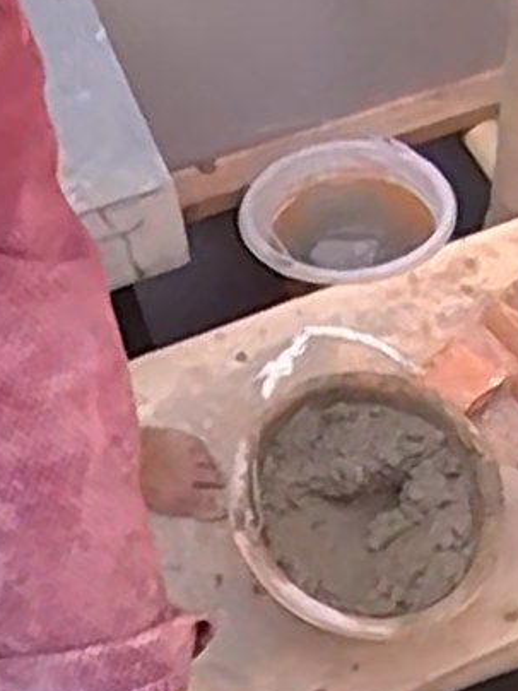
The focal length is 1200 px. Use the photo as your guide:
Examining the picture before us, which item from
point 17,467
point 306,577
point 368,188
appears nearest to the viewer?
point 17,467

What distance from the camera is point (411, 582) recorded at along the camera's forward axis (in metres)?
1.046

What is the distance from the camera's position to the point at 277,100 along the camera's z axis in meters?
1.458

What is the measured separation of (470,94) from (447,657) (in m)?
0.763

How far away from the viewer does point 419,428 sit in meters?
1.115

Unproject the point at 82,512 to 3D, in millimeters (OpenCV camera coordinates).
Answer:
(-47, 45, 326)

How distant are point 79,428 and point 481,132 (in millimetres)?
1356

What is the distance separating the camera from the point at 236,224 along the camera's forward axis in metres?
1.480

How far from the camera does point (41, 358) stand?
32.1cm

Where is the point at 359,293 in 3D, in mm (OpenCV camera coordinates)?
(118, -60, 1398)

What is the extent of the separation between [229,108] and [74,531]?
3.842ft

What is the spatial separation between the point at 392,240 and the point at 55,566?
1.333 metres

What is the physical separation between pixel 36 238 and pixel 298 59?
3.724 ft

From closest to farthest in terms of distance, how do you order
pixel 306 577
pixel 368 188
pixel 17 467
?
1. pixel 17 467
2. pixel 306 577
3. pixel 368 188

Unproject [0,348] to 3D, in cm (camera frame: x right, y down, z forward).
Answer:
(-6.5, 0.1, 31.6)

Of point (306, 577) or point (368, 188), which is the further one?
point (368, 188)

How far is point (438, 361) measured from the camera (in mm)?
1303

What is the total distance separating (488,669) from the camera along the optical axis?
1157 mm

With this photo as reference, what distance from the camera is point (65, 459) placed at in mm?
327

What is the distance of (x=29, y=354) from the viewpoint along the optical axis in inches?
12.57

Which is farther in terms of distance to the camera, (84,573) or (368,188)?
(368,188)

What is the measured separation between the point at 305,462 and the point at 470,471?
0.154 m
